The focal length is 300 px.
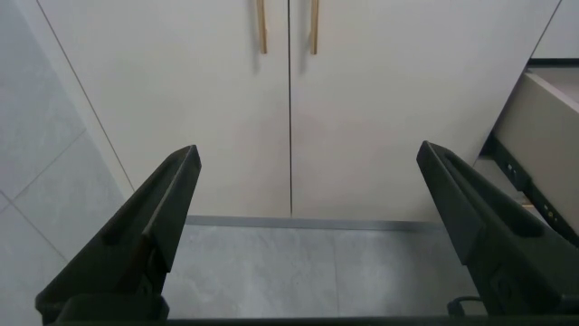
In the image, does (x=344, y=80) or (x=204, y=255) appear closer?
(x=344, y=80)

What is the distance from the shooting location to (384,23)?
44.9 centimetres

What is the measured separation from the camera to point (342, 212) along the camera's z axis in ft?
2.506

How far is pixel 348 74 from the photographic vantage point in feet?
1.664

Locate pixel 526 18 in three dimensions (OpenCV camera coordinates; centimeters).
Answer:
(36.4, -22.5, 43.7)

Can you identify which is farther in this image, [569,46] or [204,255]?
[204,255]

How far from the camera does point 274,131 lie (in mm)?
594

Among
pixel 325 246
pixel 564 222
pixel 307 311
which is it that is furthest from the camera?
pixel 325 246

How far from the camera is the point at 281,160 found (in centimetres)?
64.7

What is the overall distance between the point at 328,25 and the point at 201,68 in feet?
0.738

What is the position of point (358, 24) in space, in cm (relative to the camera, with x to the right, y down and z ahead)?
(11.1, -22.0, 45.1)

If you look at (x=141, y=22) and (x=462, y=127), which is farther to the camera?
(x=462, y=127)

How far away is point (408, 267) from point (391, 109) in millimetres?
466

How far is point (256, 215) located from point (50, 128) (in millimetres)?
474

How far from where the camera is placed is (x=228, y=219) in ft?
2.876

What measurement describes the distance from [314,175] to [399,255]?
36.9cm

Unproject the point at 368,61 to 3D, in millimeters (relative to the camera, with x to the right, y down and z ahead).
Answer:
(137, -178, 490)

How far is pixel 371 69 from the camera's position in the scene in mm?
500

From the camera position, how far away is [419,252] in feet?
2.702

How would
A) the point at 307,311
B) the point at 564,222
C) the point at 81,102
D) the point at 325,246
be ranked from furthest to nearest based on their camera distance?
the point at 325,246 → the point at 307,311 → the point at 81,102 → the point at 564,222

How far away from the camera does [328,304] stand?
0.713 m

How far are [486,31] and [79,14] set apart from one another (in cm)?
63.4

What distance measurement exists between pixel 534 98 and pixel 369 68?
0.285m
